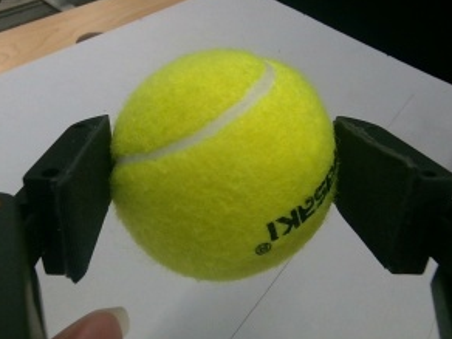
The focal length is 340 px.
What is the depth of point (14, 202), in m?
0.073
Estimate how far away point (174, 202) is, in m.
0.071
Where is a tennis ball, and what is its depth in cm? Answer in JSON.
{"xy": [223, 175], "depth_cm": 6.7}
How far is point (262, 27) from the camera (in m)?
0.436
